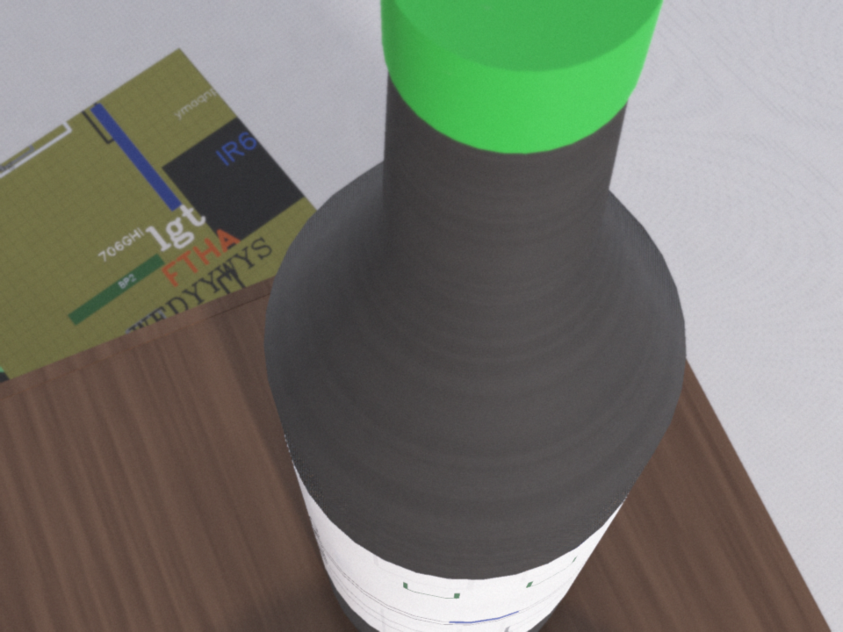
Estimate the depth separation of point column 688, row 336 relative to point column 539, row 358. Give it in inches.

71.9 in

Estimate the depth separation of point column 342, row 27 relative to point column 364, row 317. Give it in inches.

78.9 in

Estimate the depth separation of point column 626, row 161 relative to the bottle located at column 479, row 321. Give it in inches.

76.2 in

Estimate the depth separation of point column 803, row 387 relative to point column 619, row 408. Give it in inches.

70.0 in

